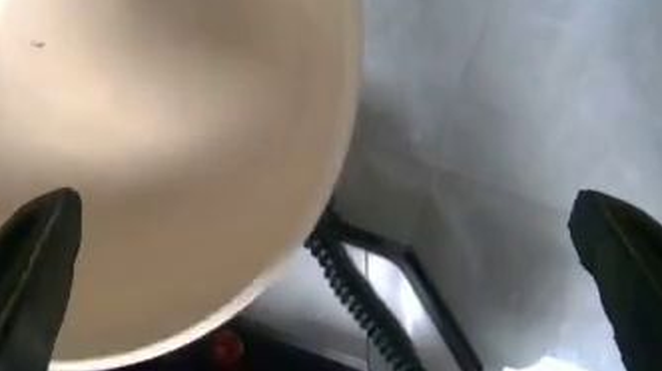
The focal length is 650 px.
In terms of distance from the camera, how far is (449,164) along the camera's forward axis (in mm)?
759

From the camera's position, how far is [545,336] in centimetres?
77.1

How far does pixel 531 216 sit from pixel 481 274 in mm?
88

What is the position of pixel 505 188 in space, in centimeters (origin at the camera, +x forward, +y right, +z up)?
(75.2, 19.7, -0.5)

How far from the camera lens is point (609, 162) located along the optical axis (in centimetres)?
73.0

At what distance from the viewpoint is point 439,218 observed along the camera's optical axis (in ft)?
2.533

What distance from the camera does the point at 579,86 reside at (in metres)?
0.722

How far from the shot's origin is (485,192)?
757 millimetres

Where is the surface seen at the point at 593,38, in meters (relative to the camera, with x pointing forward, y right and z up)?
(0.711, 0.274, 0.152)

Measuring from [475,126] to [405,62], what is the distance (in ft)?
0.348

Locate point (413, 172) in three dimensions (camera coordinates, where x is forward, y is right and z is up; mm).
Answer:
(768, 95, 13)

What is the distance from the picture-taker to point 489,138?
74.6cm

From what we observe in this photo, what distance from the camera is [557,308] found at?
764 mm

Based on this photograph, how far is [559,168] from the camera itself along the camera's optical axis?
2.426 feet
